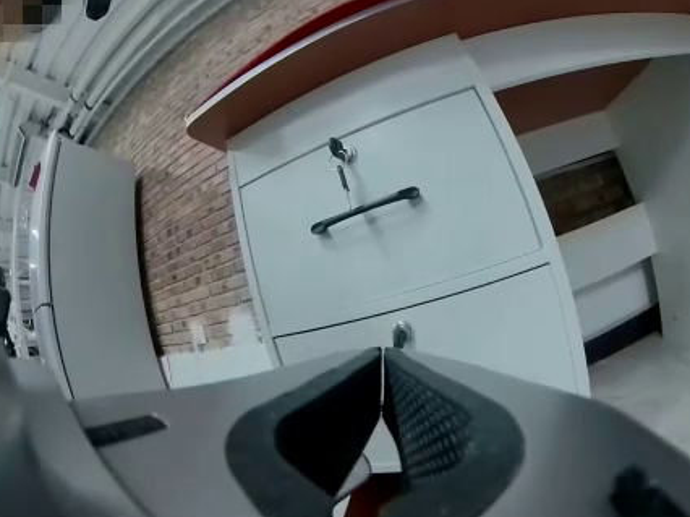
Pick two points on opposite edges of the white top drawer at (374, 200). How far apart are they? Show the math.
Real size ~ 17.6 cm
Edges: (350, 133), (407, 291)
Apparent size = sqrt((407 - 350)**2 + (291 - 133)**2) = 168 px
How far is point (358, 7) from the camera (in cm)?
19.1
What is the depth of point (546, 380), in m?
0.18
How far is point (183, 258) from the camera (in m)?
1.01
